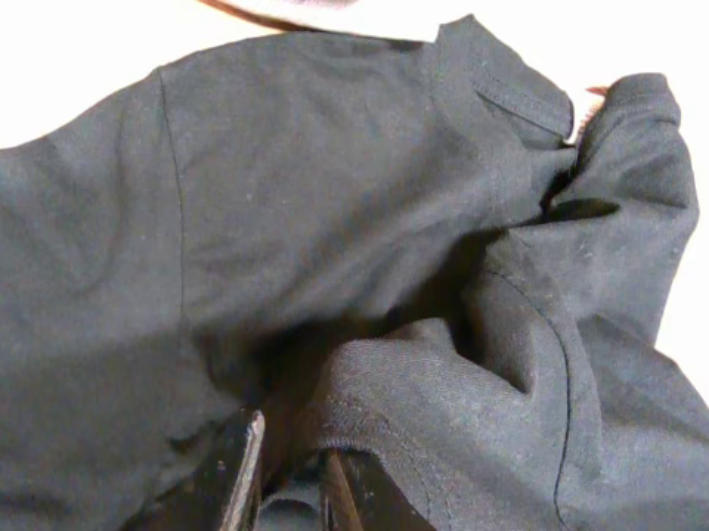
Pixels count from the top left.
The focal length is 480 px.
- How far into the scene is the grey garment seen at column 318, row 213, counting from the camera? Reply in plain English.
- The camera is separated from the grey garment seen at column 318, row 213 by 221 mm.
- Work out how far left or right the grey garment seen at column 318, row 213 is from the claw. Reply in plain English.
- In the left-right direction, the grey garment seen at column 318, row 213 is displaced from the claw by 11 mm to the right.
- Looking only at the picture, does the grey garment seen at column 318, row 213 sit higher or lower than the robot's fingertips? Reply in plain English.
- The grey garment seen at column 318, row 213 is higher in the picture.
